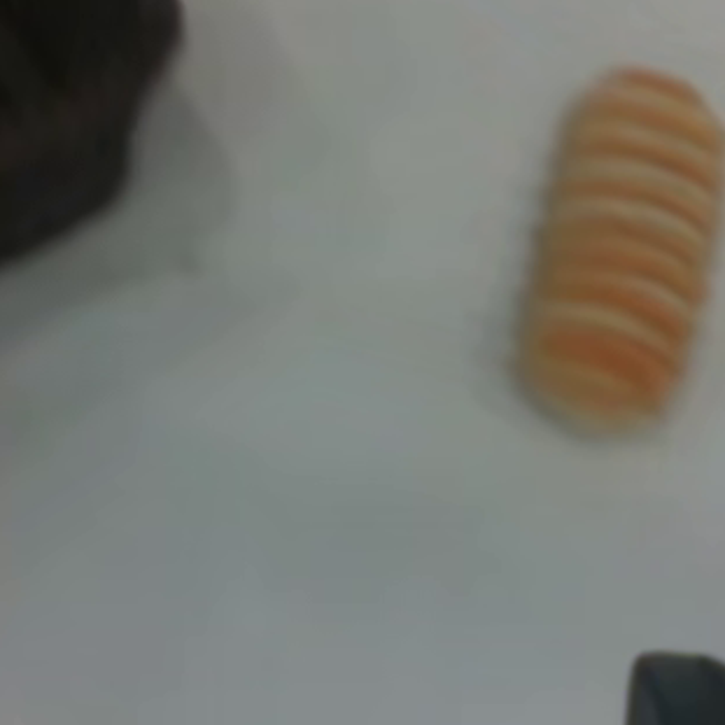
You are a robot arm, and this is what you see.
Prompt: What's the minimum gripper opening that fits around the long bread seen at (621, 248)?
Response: Edge to edge, the long bread seen at (621, 248) spans 6.2 centimetres.

